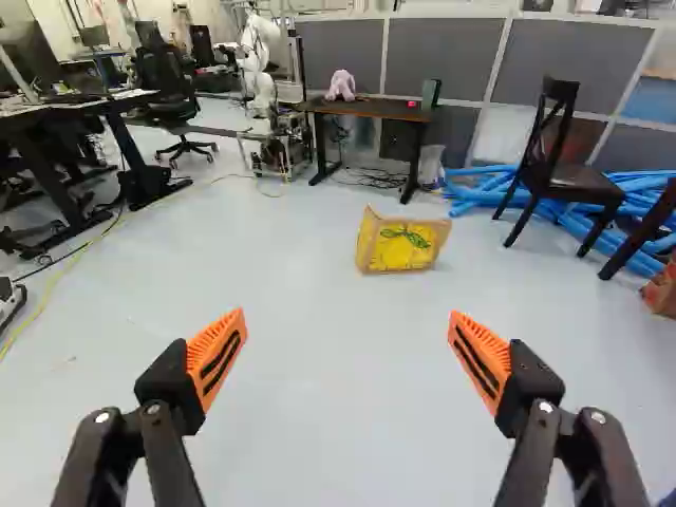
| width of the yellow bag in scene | 0.30 meters |
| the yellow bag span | 0.46 meters |
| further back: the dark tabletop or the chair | the dark tabletop |
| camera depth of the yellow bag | 1.38 meters |
